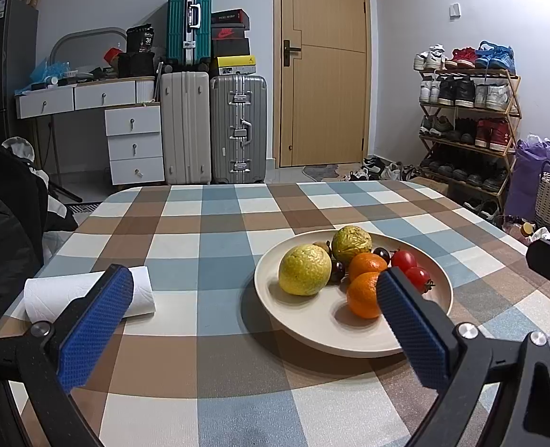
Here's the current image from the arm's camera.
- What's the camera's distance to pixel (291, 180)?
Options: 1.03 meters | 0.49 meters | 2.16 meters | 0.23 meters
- 2.16 meters
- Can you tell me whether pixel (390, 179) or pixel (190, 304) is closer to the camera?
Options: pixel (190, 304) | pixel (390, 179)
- pixel (190, 304)
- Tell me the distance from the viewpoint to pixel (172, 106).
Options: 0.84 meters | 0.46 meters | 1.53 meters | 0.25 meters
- 1.53 meters
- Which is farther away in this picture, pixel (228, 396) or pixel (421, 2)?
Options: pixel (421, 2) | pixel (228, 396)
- pixel (421, 2)
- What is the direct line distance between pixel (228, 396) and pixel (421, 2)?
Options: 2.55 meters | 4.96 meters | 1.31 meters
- 2.55 meters
